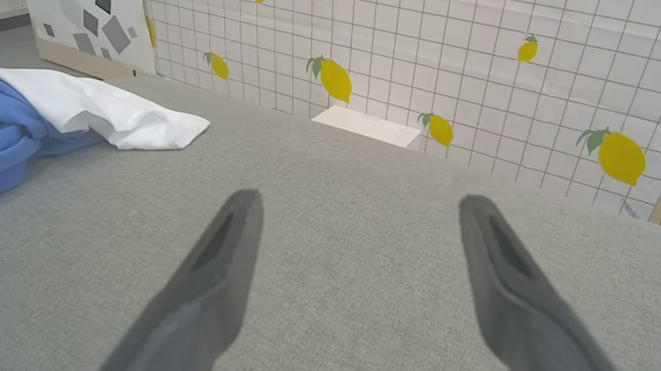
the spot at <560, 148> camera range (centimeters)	91.6
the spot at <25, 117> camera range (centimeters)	40.9
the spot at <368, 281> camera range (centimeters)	33.9
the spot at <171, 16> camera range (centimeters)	124.6
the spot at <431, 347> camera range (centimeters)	29.7
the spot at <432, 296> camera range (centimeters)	33.0
